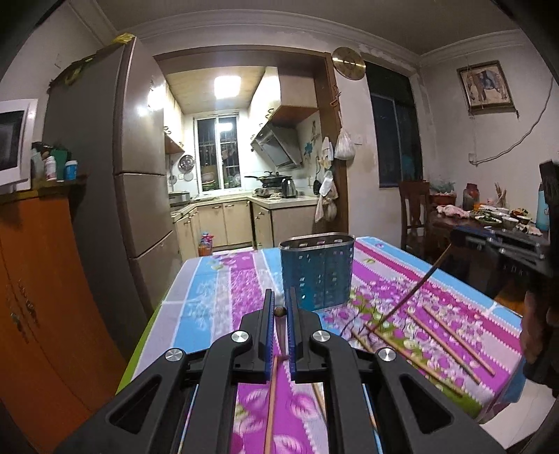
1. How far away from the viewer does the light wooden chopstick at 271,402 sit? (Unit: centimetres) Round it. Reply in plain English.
Looking through the camera, the light wooden chopstick at 271,402 is about 22 cm away.
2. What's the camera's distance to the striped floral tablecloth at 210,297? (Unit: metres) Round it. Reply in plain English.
In this image, the depth of the striped floral tablecloth at 210,297 is roughly 0.50 m.
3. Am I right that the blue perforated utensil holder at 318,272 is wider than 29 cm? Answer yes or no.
no
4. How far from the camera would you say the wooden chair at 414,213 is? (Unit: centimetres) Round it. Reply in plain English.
From the lens, the wooden chair at 414,213 is about 185 cm away.
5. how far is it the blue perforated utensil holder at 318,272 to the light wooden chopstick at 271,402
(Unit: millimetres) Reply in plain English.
The blue perforated utensil holder at 318,272 and the light wooden chopstick at 271,402 are 245 mm apart.
